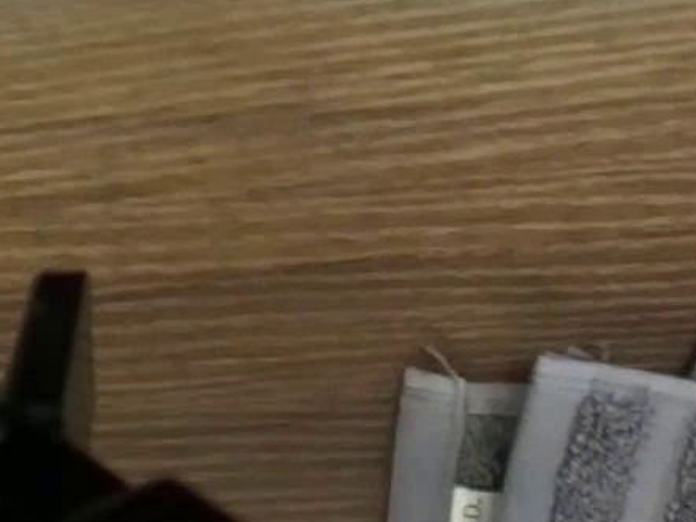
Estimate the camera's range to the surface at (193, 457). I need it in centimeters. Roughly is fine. roughly 32 cm
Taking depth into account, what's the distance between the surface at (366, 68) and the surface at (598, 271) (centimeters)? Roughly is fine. roughly 8 cm
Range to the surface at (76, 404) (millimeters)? roughly 130 mm
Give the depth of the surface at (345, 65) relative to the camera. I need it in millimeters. roughly 302 mm
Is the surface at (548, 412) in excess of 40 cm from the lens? no
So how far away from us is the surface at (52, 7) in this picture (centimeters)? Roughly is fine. roughly 30 cm
